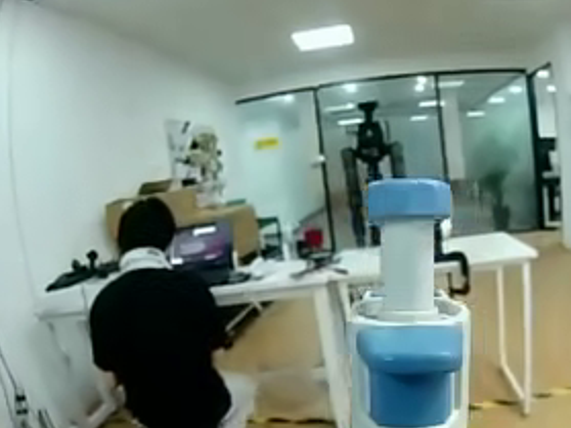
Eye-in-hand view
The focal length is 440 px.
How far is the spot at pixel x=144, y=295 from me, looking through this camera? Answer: Roughly 1.30 metres
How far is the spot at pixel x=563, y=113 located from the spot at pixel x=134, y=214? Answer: Roughly 4.35 metres
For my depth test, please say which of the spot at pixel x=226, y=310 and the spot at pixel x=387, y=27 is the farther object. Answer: The spot at pixel x=387, y=27
